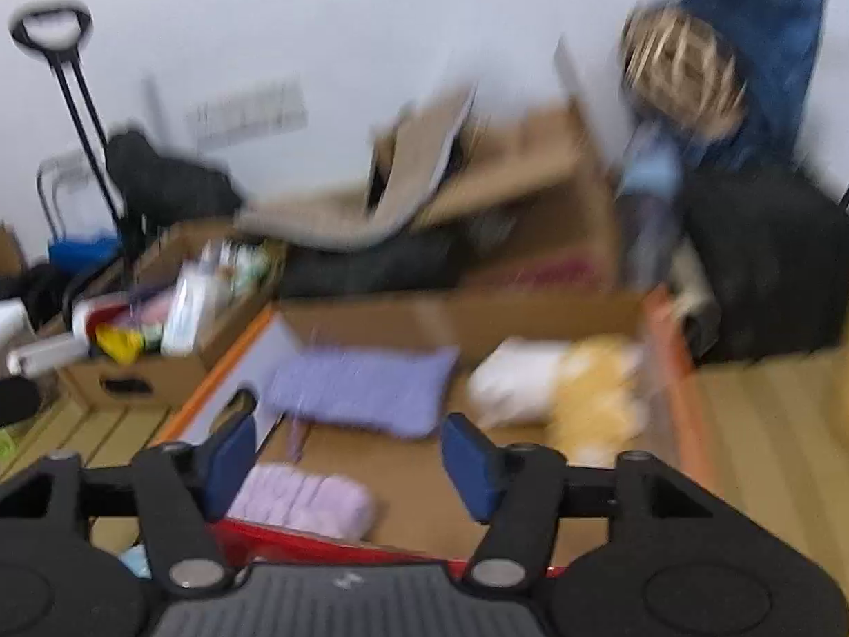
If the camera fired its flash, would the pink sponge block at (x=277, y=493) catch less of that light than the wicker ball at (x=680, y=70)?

No.

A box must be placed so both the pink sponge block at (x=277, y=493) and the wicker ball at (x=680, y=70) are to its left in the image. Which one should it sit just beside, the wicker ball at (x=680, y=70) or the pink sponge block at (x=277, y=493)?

The wicker ball.

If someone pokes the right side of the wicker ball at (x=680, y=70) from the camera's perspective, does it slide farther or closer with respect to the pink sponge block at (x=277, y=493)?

Closer.

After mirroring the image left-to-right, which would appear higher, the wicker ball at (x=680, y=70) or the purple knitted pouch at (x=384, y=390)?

The wicker ball.

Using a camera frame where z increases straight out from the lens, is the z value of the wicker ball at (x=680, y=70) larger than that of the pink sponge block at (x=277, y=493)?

Yes.

